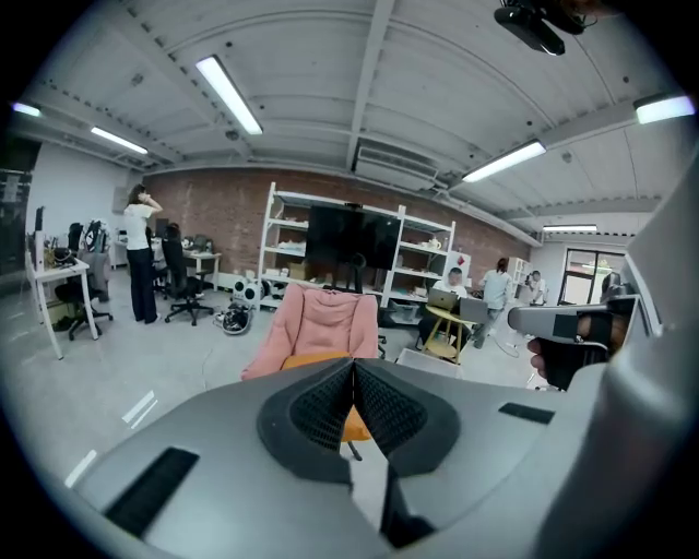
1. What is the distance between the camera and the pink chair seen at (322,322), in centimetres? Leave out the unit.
105.7
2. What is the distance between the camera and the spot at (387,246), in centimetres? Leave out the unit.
213.0
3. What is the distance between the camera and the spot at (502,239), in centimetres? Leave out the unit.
339.0
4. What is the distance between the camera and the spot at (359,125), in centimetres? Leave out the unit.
154.1
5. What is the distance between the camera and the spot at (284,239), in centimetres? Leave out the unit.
277.3
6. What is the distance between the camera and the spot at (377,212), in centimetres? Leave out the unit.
229.3
